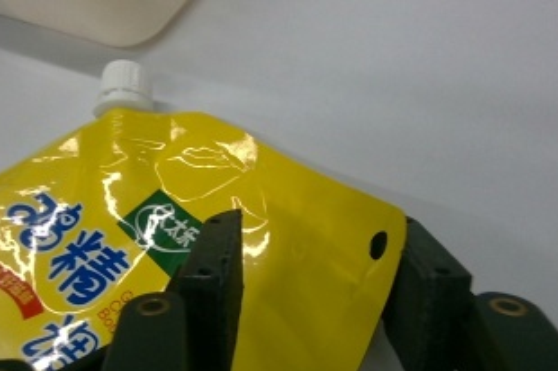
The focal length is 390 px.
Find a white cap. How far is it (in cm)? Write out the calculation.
Location: (125, 83)
Endpoints: (102, 88), (150, 83)
Span in the image = √((150 - 102)² + (88 - 83)²) = 48 px
True span ≈ 1.8 cm
Distance = focal length × true span / span in the image = 390 × 1.8 / 48 = 14.6 cm
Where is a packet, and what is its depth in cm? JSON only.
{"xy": [67, 238], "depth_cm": 12.9}
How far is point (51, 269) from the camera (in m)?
0.12
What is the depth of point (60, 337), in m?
0.11
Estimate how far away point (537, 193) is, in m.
0.12
